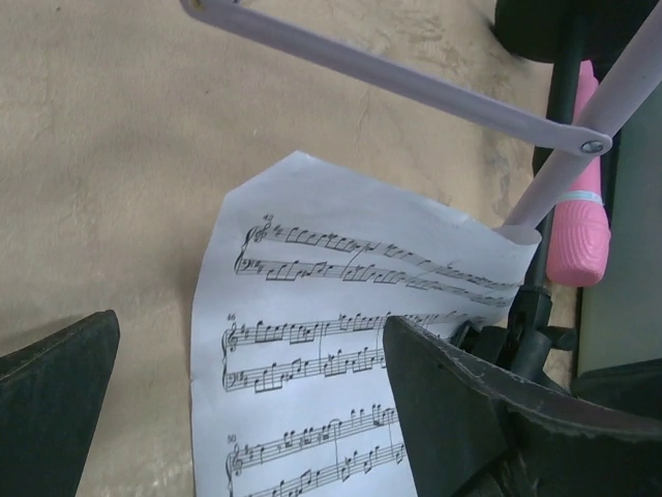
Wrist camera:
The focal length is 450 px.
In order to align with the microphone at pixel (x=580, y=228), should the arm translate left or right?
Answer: Right.
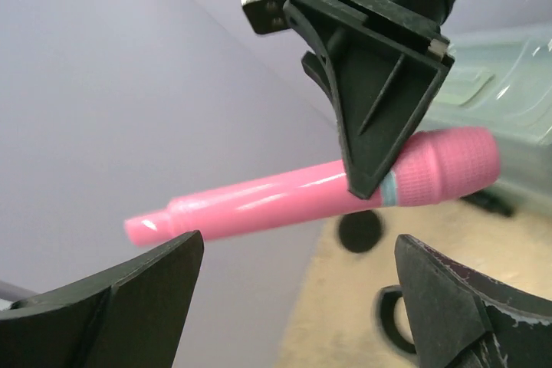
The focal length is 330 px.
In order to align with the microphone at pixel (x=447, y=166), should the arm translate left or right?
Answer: Right.
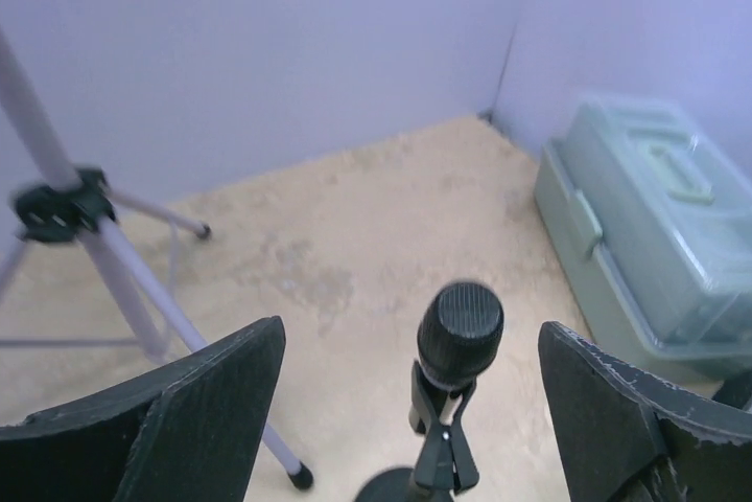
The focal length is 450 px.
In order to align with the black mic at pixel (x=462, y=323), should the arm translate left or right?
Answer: Right.
